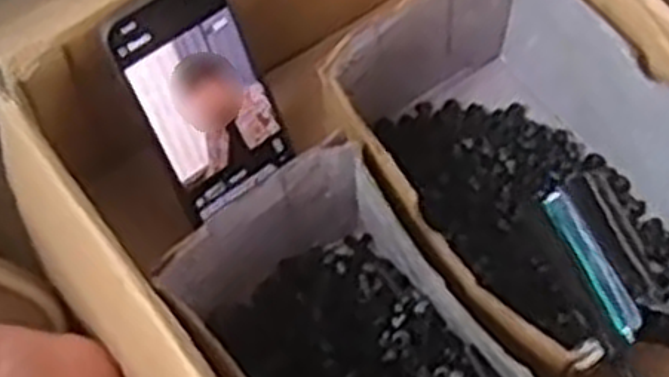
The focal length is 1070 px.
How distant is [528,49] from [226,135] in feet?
0.637

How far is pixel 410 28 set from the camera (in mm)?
588

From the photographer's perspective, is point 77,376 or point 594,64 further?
point 594,64

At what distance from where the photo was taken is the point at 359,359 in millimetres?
558

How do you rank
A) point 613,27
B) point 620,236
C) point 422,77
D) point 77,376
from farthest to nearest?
point 422,77, point 613,27, point 77,376, point 620,236

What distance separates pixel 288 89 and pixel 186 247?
0.181 metres

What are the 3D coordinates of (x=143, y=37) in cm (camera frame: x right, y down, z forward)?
(-9.7, -7.6, 54.1)

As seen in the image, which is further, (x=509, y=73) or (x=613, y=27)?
(x=509, y=73)

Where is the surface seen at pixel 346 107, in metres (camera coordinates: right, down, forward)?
(0.006, -0.041, 0.544)

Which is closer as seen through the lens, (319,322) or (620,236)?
(620,236)

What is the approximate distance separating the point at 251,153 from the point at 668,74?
228mm

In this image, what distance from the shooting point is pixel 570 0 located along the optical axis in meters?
0.579

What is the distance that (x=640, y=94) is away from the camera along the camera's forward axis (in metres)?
0.574

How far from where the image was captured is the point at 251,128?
596 millimetres

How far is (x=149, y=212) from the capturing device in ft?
2.039

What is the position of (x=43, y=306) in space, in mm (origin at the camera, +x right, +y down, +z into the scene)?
(-154, 62, 563)

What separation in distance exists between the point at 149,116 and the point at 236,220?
0.077m

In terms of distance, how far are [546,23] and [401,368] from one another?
0.214m

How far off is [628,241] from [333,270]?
26.0 cm

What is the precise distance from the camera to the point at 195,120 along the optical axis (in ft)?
1.880

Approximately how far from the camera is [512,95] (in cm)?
66.0

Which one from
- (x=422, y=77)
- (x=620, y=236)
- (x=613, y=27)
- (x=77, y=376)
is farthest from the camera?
(x=422, y=77)

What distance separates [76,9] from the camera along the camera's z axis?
536 millimetres
